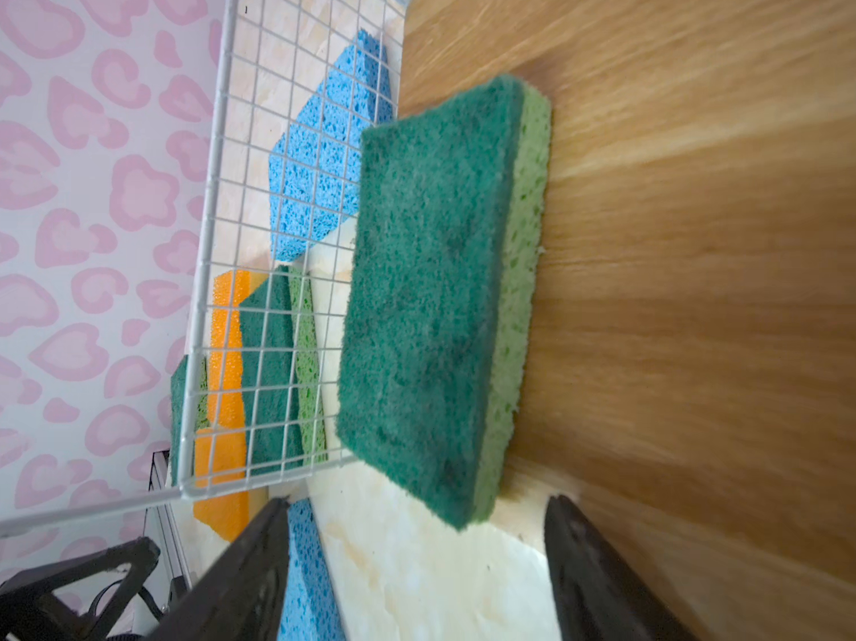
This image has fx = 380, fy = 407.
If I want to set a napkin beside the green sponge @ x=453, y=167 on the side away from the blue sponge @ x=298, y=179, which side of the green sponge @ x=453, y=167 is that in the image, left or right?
right

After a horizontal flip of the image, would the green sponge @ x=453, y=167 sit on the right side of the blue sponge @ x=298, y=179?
no

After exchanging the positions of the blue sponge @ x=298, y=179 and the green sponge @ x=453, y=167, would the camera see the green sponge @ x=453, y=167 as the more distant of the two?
yes

